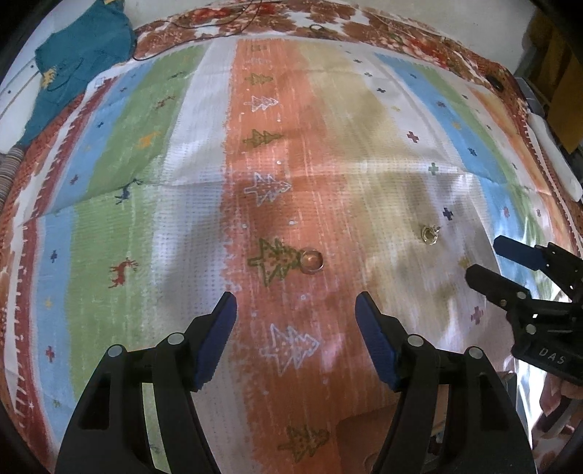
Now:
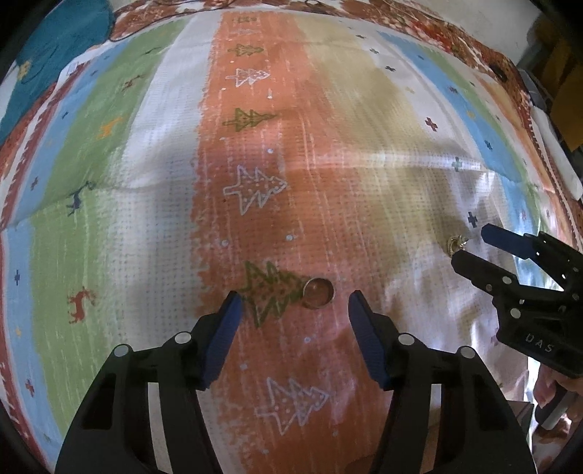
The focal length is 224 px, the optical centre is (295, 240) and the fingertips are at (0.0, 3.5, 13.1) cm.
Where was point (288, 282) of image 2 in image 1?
[290, 254]
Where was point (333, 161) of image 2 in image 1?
[326, 170]
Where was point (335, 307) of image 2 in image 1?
[325, 274]
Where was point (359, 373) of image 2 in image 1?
[346, 330]
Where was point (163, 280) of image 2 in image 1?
[196, 251]
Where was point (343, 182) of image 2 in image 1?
[333, 185]
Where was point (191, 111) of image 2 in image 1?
[218, 130]
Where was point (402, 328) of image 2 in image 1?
[382, 297]
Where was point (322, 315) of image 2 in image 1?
[315, 279]
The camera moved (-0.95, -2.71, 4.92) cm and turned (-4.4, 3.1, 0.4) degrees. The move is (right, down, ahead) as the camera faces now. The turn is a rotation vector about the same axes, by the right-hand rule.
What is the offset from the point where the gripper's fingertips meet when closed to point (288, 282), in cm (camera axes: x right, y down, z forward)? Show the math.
Match in image 1: (290, 254)
Lens distortion: small
Without the rotation = (290, 254) rotated by (4.4, -3.1, -0.4) degrees = (278, 237)
Parallax in y = 237 - 282 = -45 px
Pixels from centre = 237 - 240 = -3 px
Depth = (focal length · move down - pixels from centre · move ahead) / parallax = (224 · (-2.71) - (-3) · 4.92) / (-45) = (-607.04 - (-14.76)) / (-45) = -592.28 / (-45) = 13.2 cm
Right of the camera = (x - centre x) · depth / focal length = (288 - 295) · 13.2 / 224 = -0.4 cm
Down from the camera = (y - centre y) · depth / focal length = (282 - 240) · 13.2 / 224 = 2.5 cm
Offset = (right, down, depth) - fingertips = (-0.4, 2.5, 13.2) - (0.0, 3.5, 13.1) = (-0.4, -1.0, 0.1) cm
Between the fingers? yes
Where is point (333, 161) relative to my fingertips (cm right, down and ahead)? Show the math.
Match in image 1: (326, 170)
Lens distortion: small
Without the rotation = (326, 170) rotated by (4.4, -3.1, -0.4) degrees = (314, 151)
Parallax in x = 314 - 333 = -19 px
Pixels from centre = 314 - 295 = 19 px
Depth = (focal length · move right - pixels from centre · move ahead) / parallax = (224 · (-0.95) - 19 · 4.92) / (-19) = (-212.8 - 93.48) / (-19) = -306.28 / (-19) = 16.1 cm
Right of the camera ≈ 2.9 cm
Down from the camera ≈ -6.0 cm
Offset = (right, down, depth) - fingertips = (2.9, -6.0, 16.1) - (0.0, 3.5, 13.1) = (2.9, -9.5, 3.0) cm
Between the fingers? no
